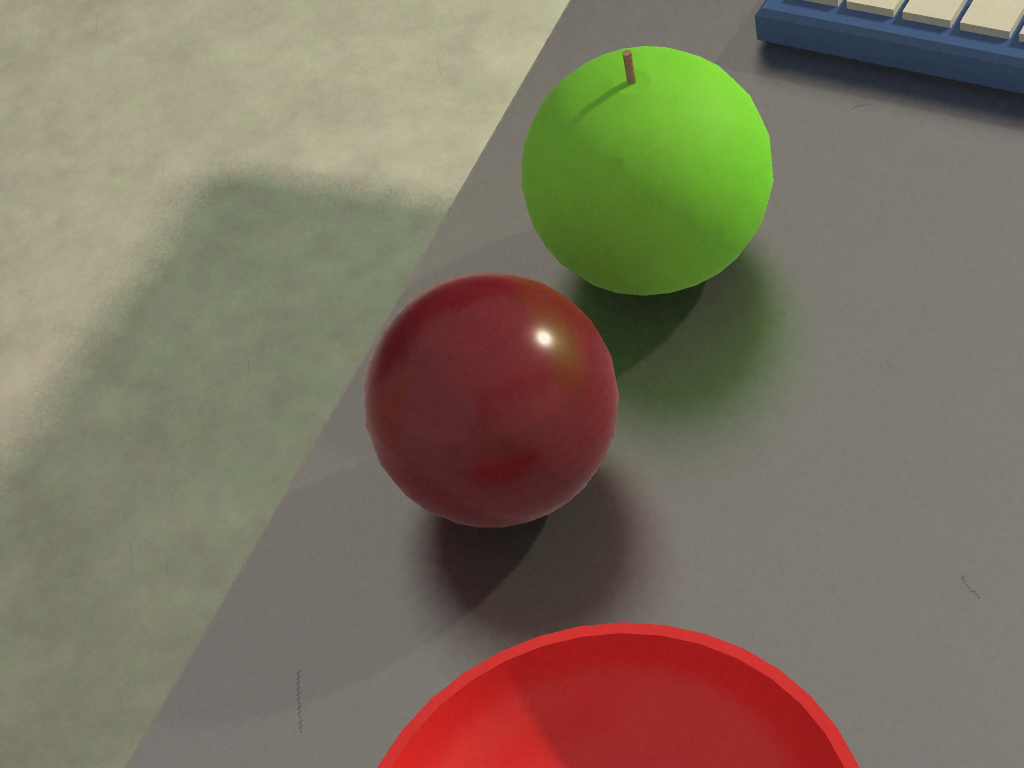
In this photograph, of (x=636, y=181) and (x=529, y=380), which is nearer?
(x=529, y=380)

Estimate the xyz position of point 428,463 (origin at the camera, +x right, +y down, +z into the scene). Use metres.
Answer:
(-0.021, 0.020, 0.450)

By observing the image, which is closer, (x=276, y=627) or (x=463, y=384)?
(x=463, y=384)

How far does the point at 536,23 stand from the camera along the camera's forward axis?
1741 mm

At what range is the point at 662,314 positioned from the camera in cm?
53.1

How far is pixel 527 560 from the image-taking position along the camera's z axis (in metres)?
0.481

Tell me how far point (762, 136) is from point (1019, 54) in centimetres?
10.5

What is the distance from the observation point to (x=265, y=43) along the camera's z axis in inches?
70.77

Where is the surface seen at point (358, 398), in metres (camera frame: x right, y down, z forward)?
(-0.045, 0.004, 0.531)

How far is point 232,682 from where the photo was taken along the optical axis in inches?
18.57

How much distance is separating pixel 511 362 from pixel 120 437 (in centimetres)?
108.0

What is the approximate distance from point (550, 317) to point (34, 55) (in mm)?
1520

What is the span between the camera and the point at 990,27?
0.564m

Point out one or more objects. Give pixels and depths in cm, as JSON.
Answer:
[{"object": "ball", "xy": [491, 400], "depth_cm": 44.2}]

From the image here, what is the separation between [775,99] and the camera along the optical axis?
585mm

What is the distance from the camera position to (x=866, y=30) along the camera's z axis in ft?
1.899

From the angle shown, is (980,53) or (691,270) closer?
(691,270)

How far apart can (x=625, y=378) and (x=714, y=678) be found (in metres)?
0.118
